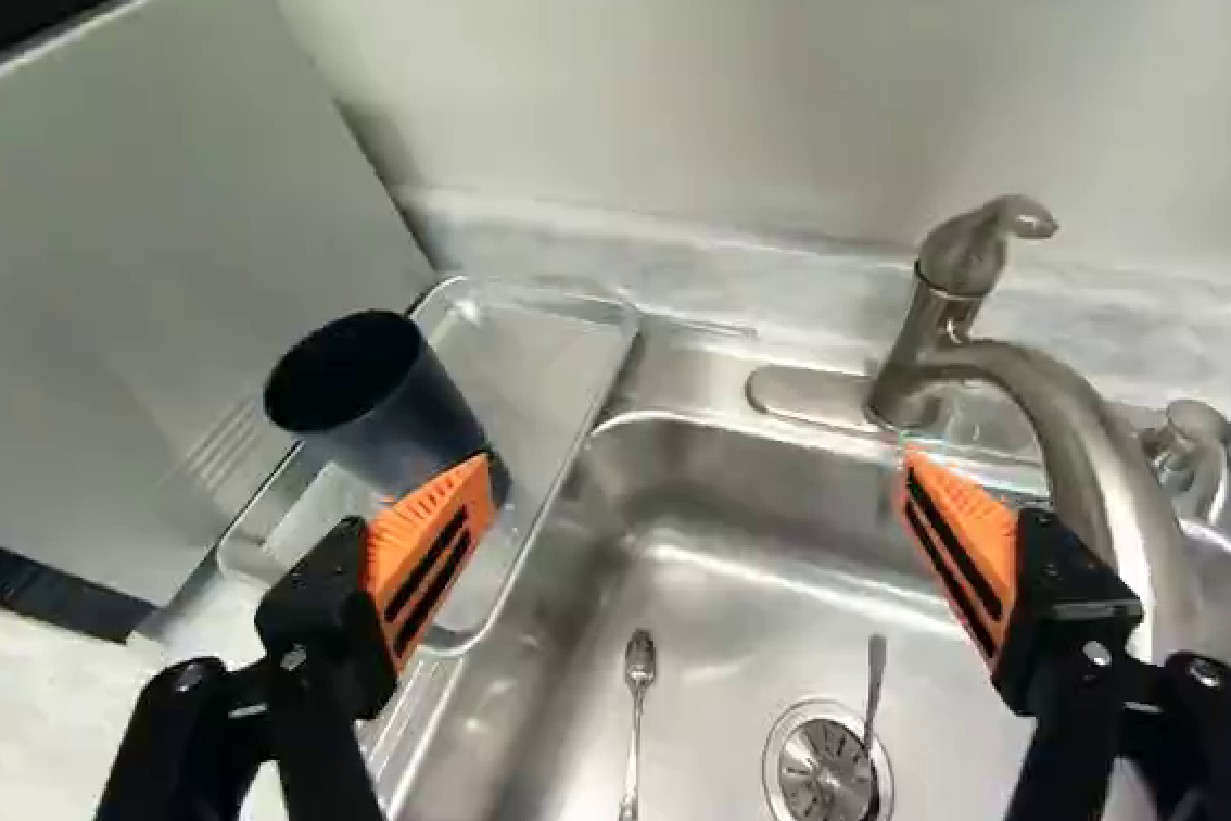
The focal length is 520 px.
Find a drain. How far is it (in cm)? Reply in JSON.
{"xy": [828, 785], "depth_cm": 46.5}
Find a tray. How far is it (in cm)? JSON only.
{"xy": [532, 355], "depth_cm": 52.4}
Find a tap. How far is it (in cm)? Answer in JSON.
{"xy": [1108, 496], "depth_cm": 19.1}
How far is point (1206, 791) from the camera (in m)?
0.08
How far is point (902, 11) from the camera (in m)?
0.33
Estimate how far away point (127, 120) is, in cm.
29.0
